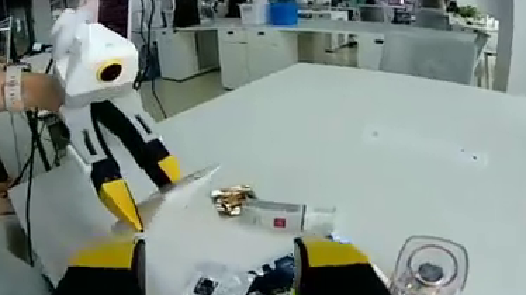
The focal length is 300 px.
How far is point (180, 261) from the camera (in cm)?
31.6
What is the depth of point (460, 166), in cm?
39.7
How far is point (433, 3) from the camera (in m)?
2.85
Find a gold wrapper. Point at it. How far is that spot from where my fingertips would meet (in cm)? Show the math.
Where the fingertips would meet: pixel (246, 229), depth ≈ 12.8 cm
Gold wrapper: pixel (229, 200), depth ≈ 42.5 cm
Ahead = object depth - fingertip depth = 42.5 - 12.8 = 29.7 cm
Right of the fingertips ≈ 0.1 cm
Down from the fingertips ≈ 8.0 cm
Straight-line distance = √(ahead² + right² + down²) = √(29.7² + 0.1² + 8.0²) = 30.8 cm
